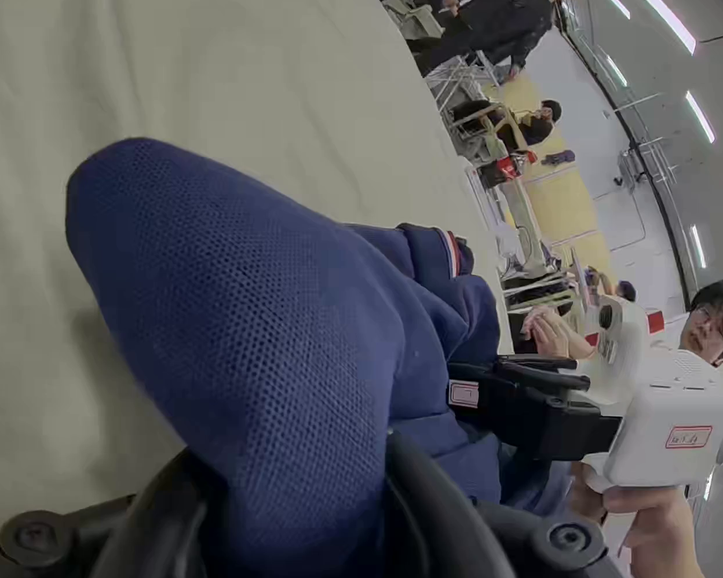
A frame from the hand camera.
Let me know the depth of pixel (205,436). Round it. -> 6 cm
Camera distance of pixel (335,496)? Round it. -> 6 cm
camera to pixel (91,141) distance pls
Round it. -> 8 cm
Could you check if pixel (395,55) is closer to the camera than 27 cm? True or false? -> False
